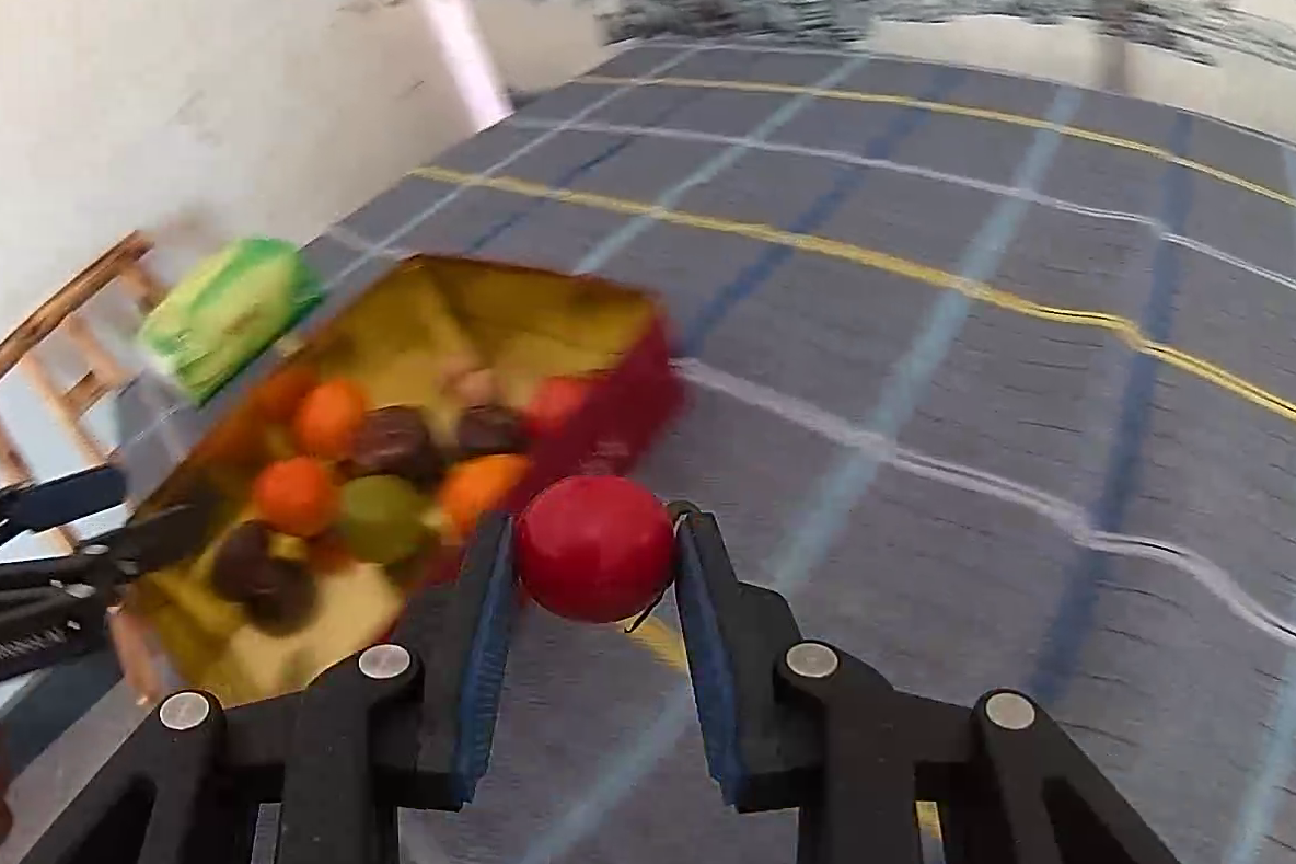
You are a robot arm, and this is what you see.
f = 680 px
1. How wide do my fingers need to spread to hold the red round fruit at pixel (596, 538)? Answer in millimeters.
26 mm
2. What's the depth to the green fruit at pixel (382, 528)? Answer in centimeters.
24.9 cm
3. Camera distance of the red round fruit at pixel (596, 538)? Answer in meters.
0.107 m
